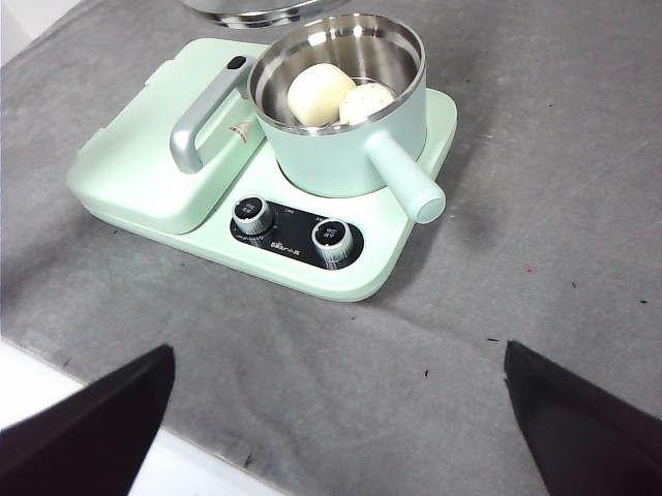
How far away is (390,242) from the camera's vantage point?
0.399 meters

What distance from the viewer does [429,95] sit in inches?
19.16

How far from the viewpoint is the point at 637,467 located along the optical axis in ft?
0.245

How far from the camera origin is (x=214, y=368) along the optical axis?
1.396ft

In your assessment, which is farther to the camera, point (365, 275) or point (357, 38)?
point (357, 38)

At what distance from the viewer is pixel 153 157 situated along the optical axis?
1.525 ft

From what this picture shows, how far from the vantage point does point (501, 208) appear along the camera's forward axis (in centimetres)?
46.1

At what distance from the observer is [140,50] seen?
763 millimetres

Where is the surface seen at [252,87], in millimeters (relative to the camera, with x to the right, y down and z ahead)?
(-76, -140, 409)

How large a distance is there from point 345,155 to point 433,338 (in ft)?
0.568

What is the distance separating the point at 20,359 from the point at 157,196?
22.4cm

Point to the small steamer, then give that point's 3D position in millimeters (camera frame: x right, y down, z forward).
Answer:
(341, 155), at (2, -76, 388)

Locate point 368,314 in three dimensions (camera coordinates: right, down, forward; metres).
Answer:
(0.027, 0.062, 0.425)

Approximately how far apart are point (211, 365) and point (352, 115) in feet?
0.854

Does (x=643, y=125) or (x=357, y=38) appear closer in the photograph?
(x=357, y=38)

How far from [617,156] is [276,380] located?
39.6cm

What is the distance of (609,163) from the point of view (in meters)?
0.465

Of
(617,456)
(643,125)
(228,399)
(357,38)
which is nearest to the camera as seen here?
(617,456)
